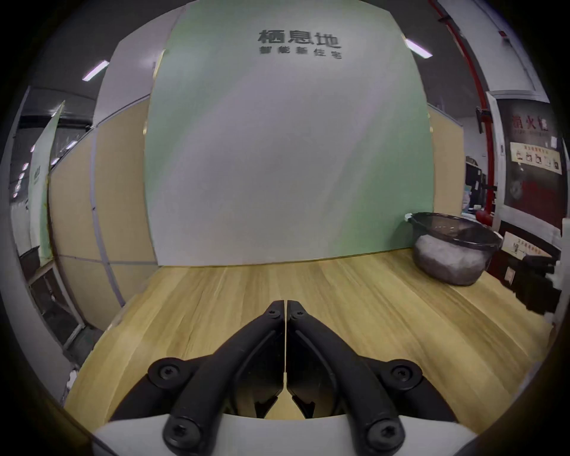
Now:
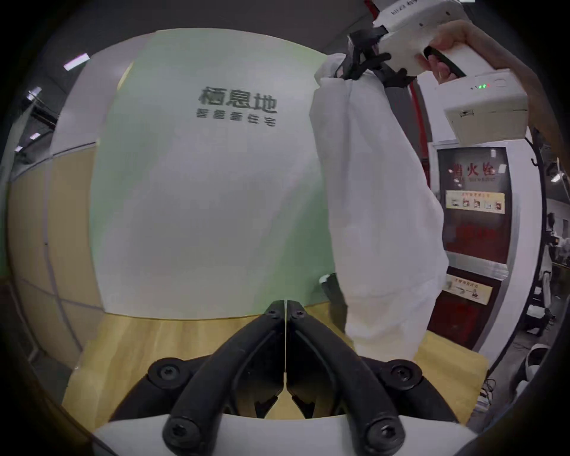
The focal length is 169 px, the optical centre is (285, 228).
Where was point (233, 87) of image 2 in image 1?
[291, 28]
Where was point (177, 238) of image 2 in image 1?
[249, 166]
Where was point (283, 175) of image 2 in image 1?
[360, 103]
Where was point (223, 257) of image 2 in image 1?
[302, 186]
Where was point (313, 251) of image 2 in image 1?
[396, 187]
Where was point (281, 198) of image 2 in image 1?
[361, 126]
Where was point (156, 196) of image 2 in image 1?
[223, 125]
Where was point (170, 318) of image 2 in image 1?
[235, 262]
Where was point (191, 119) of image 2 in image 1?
[254, 55]
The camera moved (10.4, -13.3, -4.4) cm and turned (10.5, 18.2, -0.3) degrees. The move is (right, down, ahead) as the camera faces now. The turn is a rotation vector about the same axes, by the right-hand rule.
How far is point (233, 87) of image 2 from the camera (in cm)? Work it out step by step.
Match in image 1: (291, 28)
Lens distortion: too large to triangulate
Depth by eye ≈ 49.5 cm
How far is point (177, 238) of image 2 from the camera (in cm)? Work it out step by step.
Match in image 1: (249, 166)
Lens distortion: too large to triangulate
Depth by eye ≈ 48.3 cm
